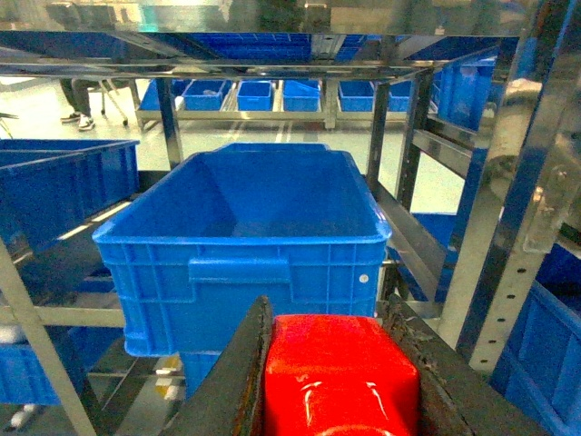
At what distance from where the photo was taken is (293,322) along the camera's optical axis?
90mm

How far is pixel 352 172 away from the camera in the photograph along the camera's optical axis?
2.083 ft

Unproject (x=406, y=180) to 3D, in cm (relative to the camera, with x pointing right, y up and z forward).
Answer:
(35.2, 15.0, 115.4)

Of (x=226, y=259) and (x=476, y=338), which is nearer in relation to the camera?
(x=226, y=259)

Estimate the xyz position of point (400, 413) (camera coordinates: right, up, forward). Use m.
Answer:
(0.021, -0.037, 0.072)

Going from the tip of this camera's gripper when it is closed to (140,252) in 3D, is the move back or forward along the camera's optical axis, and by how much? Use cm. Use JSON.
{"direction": "forward", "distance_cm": 30.0}

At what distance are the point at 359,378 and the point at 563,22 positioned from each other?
441 mm

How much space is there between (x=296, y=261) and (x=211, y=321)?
0.438 ft

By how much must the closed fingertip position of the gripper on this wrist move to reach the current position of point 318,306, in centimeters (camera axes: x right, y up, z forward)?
(1.8, -6.9, 32.5)

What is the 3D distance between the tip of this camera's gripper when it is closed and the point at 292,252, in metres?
0.292

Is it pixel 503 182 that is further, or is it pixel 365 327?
pixel 503 182

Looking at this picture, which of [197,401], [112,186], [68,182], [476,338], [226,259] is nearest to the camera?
[197,401]

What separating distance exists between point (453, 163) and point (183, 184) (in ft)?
1.951

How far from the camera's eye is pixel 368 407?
0.066 metres

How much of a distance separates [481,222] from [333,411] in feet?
1.584

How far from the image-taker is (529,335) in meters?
0.637

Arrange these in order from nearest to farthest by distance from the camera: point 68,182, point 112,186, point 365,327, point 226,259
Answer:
point 365,327
point 226,259
point 68,182
point 112,186

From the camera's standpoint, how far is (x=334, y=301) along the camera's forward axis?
0.423m

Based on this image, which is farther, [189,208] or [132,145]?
[132,145]

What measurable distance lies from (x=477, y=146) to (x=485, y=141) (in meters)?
0.017

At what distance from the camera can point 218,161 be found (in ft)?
2.590

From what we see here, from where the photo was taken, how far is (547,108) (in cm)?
40.4

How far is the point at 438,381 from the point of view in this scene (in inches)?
2.61

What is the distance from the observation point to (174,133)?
1173mm

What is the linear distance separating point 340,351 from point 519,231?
1.629 ft

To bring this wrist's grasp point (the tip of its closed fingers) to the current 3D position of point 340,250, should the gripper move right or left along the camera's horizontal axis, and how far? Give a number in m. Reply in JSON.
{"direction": "right", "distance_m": 0.040}

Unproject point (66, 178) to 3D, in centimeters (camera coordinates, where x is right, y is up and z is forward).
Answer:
(-52.7, 11.4, 84.1)
